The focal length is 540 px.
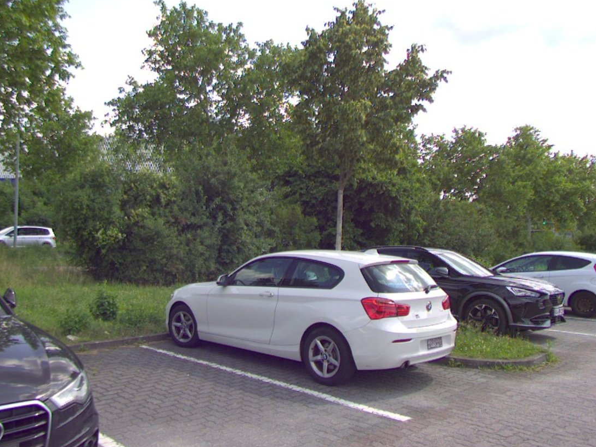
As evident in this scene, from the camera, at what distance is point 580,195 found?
6123cm

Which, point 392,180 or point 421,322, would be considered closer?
point 421,322

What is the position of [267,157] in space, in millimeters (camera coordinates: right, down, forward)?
(-1482, -3036, 26091)

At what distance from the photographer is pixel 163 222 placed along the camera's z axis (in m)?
14.1

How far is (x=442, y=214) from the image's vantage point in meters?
27.8

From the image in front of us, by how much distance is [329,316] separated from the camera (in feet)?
19.7

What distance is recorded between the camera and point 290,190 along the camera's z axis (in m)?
21.6

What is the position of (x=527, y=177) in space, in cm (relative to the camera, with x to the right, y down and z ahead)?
(2250, -433, 5764)

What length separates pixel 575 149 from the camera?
73412 millimetres

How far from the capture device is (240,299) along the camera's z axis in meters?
6.98

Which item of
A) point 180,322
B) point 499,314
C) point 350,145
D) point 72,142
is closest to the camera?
point 180,322

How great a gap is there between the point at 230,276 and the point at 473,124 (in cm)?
4886

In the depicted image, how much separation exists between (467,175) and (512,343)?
41.6 metres

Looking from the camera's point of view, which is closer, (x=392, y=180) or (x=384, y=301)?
(x=384, y=301)

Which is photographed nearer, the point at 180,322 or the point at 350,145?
the point at 180,322

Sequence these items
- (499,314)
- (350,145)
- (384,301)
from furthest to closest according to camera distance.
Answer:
(499,314)
(350,145)
(384,301)

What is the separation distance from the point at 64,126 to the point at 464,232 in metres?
27.8

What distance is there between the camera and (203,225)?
15667 millimetres

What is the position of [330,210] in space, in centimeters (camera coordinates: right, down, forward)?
(119, -46, 2125)

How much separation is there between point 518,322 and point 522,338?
86cm

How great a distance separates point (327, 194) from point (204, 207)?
663 centimetres

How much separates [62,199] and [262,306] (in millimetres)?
9598

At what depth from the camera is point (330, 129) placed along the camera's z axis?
9426 millimetres
